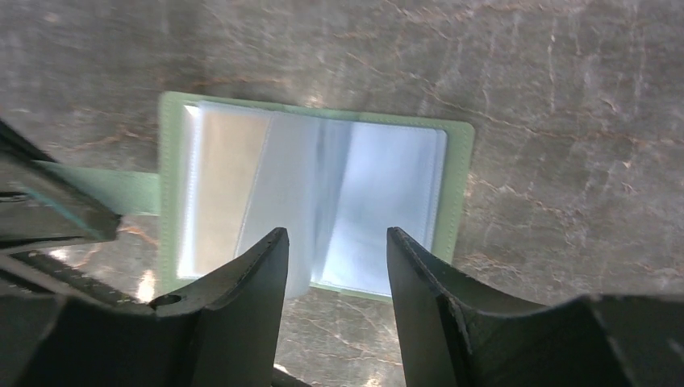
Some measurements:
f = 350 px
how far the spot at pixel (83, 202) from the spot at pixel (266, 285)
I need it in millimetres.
approximately 106 mm
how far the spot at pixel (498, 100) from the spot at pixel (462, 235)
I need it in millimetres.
approximately 72 mm
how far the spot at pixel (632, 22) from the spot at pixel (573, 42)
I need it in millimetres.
approximately 24 mm
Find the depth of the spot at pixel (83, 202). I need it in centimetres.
approximately 15.2 cm
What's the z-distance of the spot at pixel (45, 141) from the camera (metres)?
approximately 0.235 m
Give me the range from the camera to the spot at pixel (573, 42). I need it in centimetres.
approximately 16.0 cm
